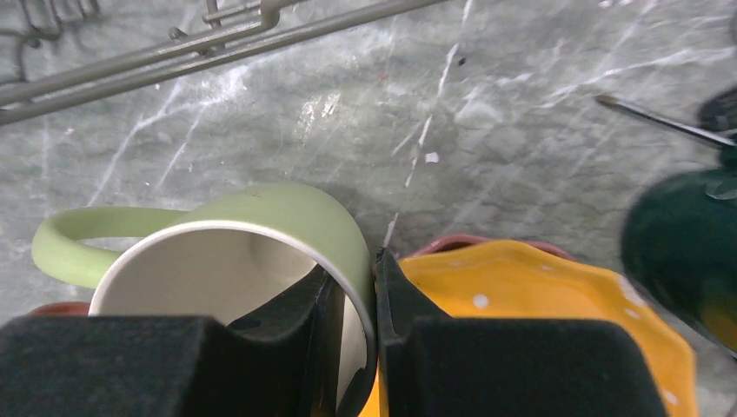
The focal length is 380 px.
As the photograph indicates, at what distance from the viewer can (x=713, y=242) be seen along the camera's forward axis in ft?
0.503

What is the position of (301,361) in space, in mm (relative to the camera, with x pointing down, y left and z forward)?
(26, 12, 63)

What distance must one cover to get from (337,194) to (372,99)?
0.189 ft

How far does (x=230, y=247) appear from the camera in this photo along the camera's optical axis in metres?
0.164

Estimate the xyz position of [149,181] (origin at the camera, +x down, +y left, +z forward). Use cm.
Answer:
(-1.5, 13.6, 22.6)

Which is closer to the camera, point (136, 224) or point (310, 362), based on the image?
point (310, 362)

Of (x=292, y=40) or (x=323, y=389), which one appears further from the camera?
(x=292, y=40)

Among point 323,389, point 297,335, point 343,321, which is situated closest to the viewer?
point 297,335

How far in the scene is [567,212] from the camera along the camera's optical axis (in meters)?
0.215

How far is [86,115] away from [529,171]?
26.2cm

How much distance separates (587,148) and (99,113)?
284 millimetres

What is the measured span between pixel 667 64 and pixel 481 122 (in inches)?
4.05

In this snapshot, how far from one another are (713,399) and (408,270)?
212 mm

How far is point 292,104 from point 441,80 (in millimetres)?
85

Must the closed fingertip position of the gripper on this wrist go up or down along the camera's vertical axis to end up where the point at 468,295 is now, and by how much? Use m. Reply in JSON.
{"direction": "down", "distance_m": 0.027}

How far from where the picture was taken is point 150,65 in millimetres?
216

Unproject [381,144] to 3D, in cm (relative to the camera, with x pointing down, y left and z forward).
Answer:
(-3.5, -0.4, 21.6)

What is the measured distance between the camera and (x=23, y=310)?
244 millimetres

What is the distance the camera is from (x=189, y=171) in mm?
224

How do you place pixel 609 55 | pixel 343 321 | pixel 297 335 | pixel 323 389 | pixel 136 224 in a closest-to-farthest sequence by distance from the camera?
pixel 297 335, pixel 323 389, pixel 343 321, pixel 136 224, pixel 609 55

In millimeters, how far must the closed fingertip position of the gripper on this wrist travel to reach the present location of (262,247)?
60

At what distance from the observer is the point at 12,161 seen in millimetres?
229

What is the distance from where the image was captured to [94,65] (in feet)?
0.714

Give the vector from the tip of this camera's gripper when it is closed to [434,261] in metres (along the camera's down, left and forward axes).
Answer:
(0.007, -0.034, 0.032)

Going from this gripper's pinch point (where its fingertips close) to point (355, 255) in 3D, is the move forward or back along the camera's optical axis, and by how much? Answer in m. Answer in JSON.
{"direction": "back", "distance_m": 0.030}

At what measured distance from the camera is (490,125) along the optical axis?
0.691ft

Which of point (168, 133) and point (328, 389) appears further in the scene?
point (168, 133)
